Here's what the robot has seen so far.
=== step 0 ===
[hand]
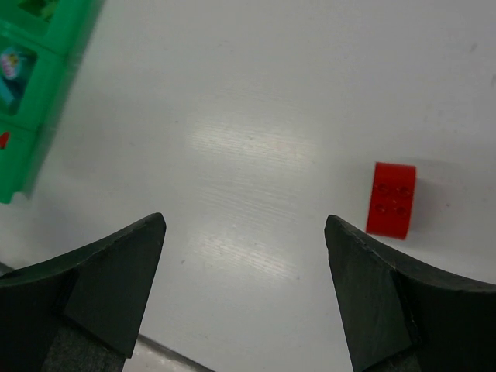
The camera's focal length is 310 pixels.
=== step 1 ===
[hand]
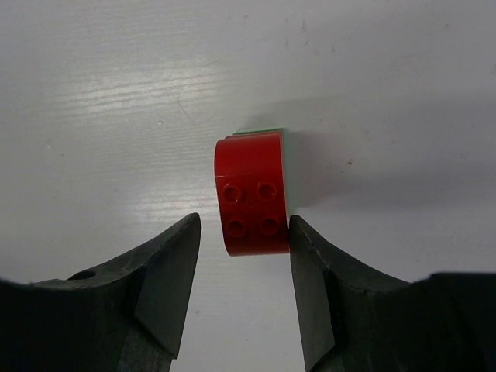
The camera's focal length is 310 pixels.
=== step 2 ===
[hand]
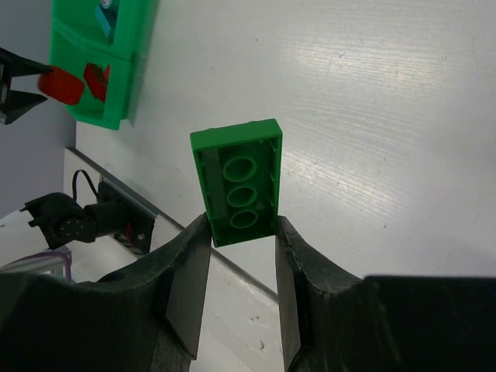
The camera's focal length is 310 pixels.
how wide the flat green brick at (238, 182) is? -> 3.1cm
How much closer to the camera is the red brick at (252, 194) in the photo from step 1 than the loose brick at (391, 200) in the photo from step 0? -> 9.7cm
